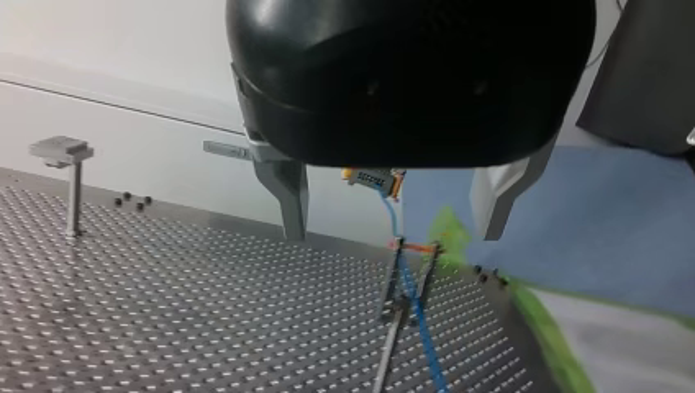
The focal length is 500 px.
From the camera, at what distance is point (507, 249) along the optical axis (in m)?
0.96

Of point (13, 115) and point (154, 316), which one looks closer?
point (154, 316)

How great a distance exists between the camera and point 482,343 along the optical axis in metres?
0.56

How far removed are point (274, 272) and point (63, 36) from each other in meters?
1.13

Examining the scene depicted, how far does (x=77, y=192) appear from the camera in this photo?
0.56 m

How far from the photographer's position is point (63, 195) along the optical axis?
673 millimetres

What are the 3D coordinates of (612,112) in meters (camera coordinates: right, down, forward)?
(0.631, -0.244, 1.220)

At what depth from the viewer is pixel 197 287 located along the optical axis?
533 millimetres

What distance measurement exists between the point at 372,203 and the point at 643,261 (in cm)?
57.6

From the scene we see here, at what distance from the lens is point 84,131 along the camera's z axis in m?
1.15

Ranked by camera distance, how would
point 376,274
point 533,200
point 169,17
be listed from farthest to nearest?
1. point 169,17
2. point 533,200
3. point 376,274

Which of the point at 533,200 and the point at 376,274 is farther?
the point at 533,200

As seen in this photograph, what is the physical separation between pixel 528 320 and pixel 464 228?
18.3cm

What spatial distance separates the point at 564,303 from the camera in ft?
2.38

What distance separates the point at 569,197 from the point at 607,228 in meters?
0.10

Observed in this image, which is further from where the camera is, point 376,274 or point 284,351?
point 376,274

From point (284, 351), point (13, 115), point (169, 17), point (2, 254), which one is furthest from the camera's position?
point (169, 17)

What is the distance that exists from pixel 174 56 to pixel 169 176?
0.38m

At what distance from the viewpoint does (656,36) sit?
113.6 centimetres

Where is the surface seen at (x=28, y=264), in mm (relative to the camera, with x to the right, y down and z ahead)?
(-325, 53, 500)

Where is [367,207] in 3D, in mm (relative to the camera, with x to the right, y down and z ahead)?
(36, -12, 1211)

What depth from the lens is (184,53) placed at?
1347 mm

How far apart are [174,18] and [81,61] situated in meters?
0.28
